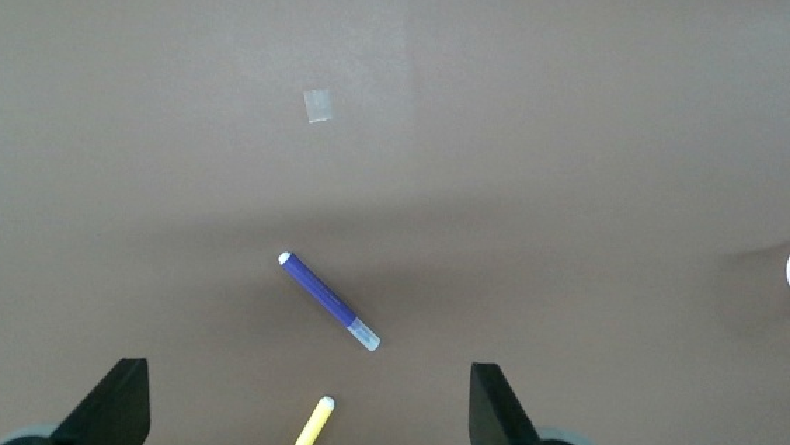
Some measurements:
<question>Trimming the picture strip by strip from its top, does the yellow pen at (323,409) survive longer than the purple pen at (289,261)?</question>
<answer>yes</answer>
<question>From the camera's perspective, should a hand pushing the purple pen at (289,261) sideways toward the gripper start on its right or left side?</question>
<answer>left</answer>
